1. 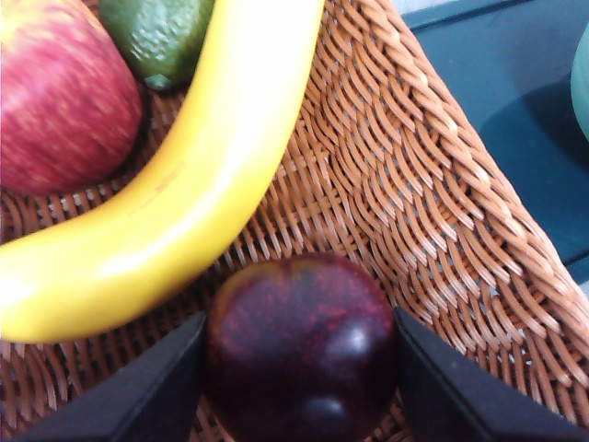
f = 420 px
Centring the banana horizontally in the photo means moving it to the right.
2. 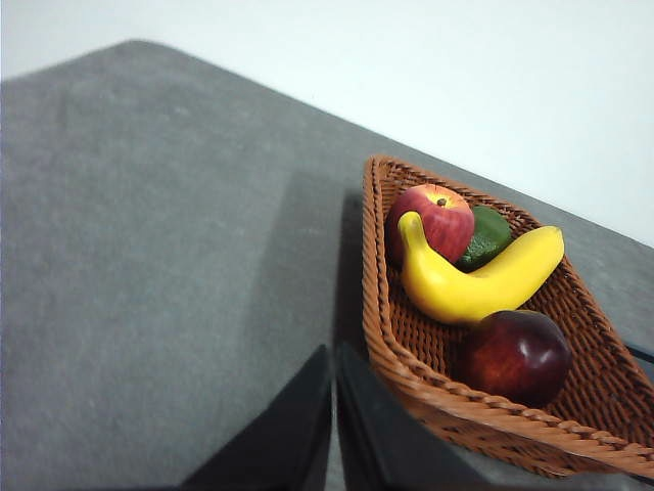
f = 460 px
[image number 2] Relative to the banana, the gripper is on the left.
